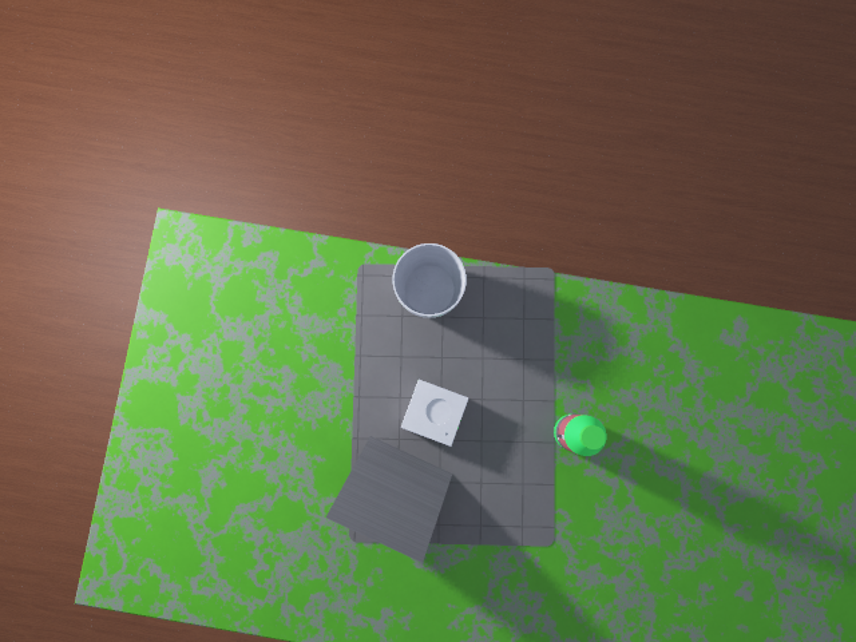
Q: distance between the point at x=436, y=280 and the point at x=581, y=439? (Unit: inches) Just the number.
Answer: 12.4
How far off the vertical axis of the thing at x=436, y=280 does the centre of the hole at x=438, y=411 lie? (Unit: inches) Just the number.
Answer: 7.0
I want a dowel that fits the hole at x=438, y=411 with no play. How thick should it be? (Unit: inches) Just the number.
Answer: 1.4
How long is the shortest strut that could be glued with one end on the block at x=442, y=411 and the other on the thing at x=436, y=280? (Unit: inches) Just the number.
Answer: 3.4
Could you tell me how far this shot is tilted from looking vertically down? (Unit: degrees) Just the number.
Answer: 6
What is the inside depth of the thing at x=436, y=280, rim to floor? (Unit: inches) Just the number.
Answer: 3.5
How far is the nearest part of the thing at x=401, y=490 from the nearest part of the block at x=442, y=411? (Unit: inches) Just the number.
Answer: 1.2
